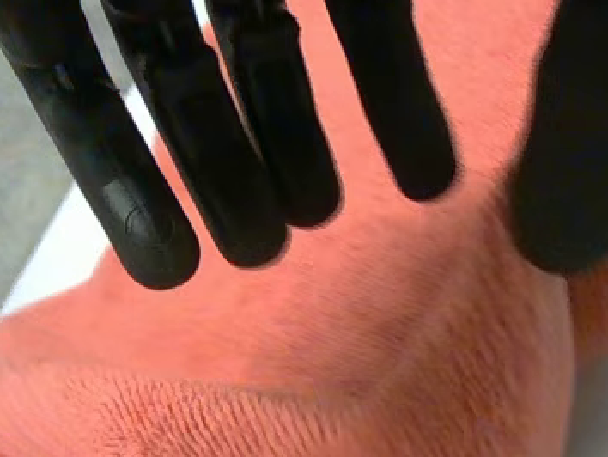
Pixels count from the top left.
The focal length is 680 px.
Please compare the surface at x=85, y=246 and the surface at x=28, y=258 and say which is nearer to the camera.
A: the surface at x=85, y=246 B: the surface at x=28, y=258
A
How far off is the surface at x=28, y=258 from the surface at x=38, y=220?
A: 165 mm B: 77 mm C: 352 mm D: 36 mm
D
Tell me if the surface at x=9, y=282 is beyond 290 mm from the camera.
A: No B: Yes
B
